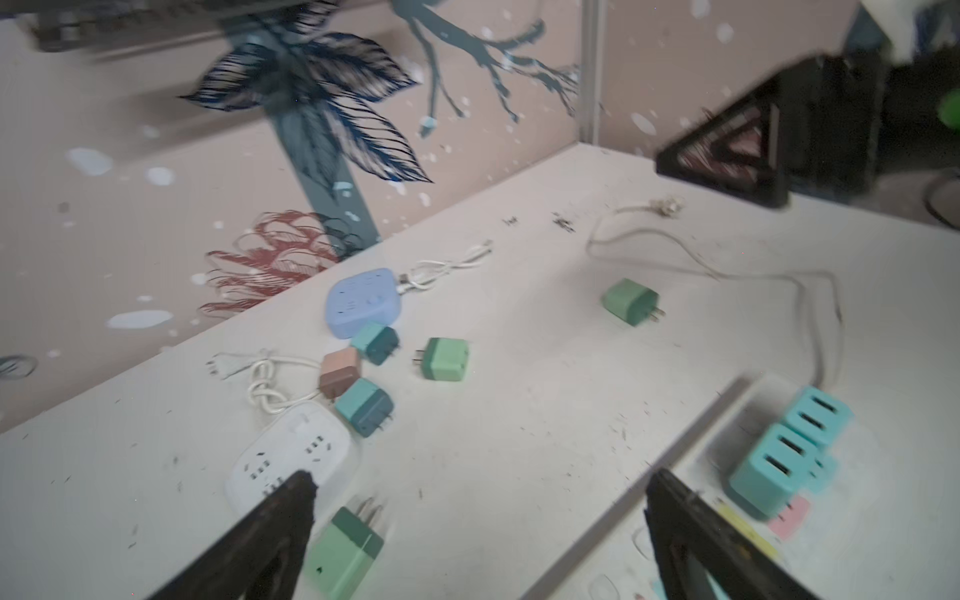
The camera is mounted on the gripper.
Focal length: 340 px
[request] To guide a person at the camera from the green plug at pixel (631, 301) to the teal plug at pixel (375, 340), do I say go right or left?
A. right
B. left
[reply] B.
[request] If you push the green plug at pixel (631, 301) sideways from its right side, as seen from the camera, does it move away from the gripper or toward the gripper?
A. toward the gripper
B. away from the gripper
[reply] A.
